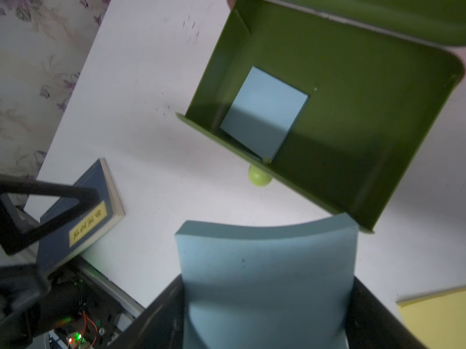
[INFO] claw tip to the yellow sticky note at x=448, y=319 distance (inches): 9
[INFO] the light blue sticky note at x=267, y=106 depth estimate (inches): 8
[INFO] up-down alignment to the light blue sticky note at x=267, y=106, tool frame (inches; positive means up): 2
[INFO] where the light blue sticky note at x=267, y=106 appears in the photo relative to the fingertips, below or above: above
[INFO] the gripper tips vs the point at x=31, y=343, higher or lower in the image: higher
